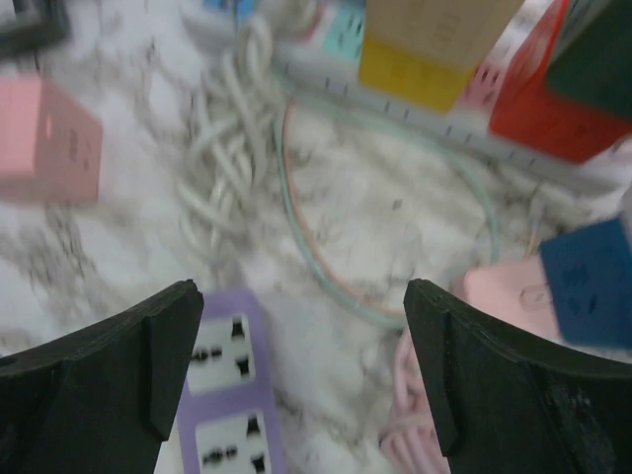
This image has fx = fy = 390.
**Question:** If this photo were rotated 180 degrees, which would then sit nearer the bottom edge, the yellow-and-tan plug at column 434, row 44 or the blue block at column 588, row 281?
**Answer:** the yellow-and-tan plug

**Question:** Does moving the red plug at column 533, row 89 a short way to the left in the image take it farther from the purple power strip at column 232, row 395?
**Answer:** no

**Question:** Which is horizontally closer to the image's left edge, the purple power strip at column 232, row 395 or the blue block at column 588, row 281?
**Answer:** the purple power strip

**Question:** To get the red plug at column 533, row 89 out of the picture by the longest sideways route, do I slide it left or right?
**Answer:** left

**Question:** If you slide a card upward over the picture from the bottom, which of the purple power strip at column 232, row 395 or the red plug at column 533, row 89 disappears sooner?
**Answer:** the purple power strip

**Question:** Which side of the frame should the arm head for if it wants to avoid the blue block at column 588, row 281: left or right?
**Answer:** left

